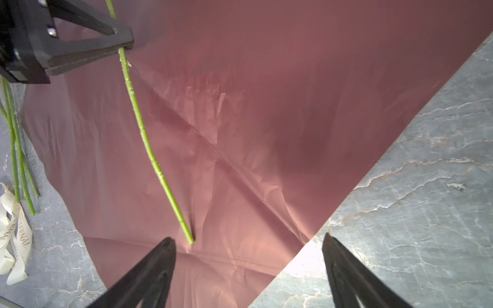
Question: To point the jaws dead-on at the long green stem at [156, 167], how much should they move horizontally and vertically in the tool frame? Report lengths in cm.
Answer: Aligning the claw with the long green stem at [156, 167] in the tool frame takes 11.9 centimetres to the left and 3.6 centimetres down.

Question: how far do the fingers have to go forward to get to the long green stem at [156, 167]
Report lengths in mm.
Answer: The approach-axis offset between the TCP and the long green stem at [156, 167] is 133 millimetres.

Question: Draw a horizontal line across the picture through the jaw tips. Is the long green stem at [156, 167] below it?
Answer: No.

